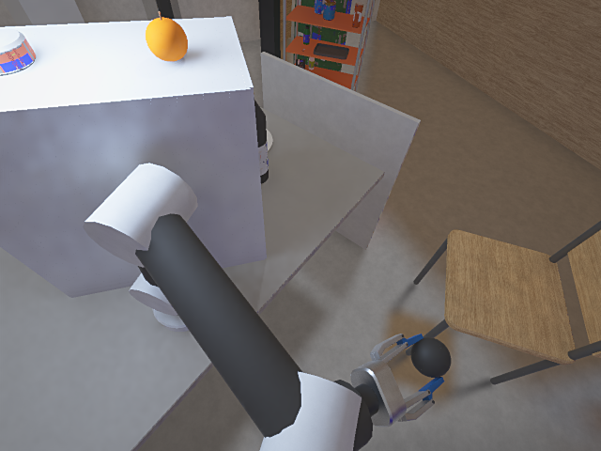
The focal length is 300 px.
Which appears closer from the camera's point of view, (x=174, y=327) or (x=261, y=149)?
(x=174, y=327)

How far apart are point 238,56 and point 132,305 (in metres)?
0.633

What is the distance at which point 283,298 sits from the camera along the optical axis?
1.546 m

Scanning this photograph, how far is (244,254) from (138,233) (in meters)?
0.422

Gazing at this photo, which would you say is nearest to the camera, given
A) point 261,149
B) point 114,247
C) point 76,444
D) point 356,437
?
point 356,437

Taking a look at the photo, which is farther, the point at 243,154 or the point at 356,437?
the point at 243,154

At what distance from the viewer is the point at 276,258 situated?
0.865 m

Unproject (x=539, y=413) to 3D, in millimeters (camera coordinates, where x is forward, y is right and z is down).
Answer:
(1294, 1018, 802)

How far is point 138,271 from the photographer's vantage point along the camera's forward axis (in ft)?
2.460

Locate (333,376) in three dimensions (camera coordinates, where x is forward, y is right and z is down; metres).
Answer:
(1.342, 0.147, 0.666)

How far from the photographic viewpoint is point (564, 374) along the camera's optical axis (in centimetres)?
139.4

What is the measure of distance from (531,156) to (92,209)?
2.830 metres

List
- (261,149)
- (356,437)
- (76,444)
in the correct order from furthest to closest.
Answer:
1. (261,149)
2. (76,444)
3. (356,437)

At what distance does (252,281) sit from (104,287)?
0.368m

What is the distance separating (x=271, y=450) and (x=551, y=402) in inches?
62.22

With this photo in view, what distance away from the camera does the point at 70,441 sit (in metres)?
0.598

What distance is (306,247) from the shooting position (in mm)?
893

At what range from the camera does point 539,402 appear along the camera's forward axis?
4.331 ft

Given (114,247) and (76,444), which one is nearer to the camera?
(114,247)

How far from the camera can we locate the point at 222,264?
824 mm

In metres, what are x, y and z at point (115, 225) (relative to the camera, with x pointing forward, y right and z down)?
(0.388, -0.237, 0.001)

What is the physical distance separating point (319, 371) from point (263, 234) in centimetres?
87.5

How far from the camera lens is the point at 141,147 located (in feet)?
1.591
